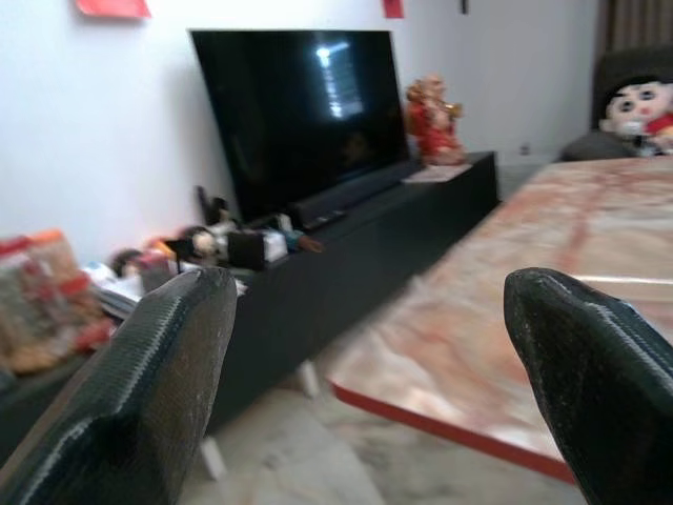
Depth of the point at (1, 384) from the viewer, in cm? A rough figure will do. 77 cm.
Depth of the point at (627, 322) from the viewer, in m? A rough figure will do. Close to 0.07 m.
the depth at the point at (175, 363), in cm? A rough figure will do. Maybe 6 cm.
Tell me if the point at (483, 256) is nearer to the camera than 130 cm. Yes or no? Yes
